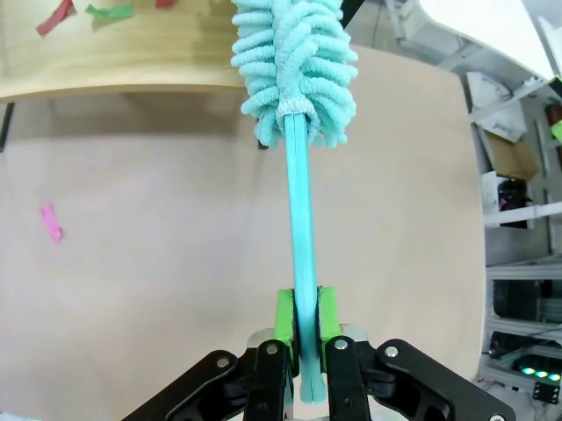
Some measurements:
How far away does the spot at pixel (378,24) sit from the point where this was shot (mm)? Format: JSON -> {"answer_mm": 1546}
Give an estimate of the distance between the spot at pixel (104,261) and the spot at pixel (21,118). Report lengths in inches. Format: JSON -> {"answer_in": 10.1}
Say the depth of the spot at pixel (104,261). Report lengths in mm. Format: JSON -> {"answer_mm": 354}
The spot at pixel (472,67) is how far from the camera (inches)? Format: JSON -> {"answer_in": 67.0}
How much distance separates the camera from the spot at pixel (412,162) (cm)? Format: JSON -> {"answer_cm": 48.3}
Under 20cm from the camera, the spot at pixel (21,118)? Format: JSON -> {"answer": false}
